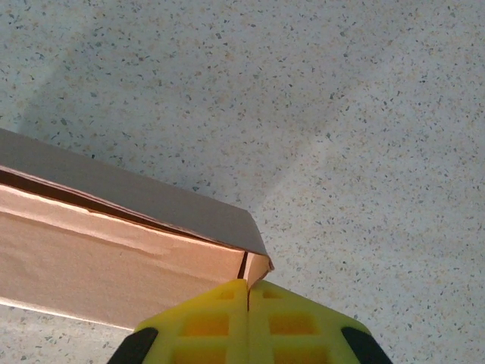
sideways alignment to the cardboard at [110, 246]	left 49 mm
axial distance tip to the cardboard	17 mm
